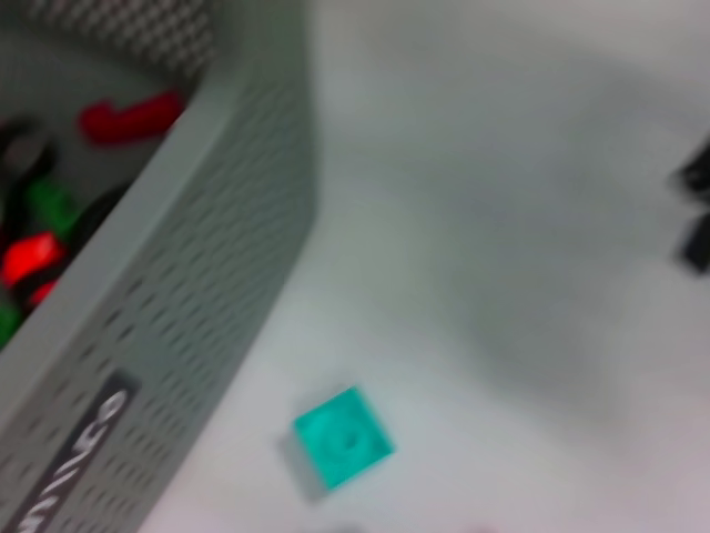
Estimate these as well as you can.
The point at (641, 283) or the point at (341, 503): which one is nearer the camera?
The point at (341, 503)
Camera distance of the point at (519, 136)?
35.3 centimeters
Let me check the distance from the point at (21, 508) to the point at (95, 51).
26.3 centimeters
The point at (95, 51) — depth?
35.8 centimeters
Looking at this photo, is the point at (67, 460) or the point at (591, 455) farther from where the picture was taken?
The point at (591, 455)
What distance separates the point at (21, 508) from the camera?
16.7 centimeters
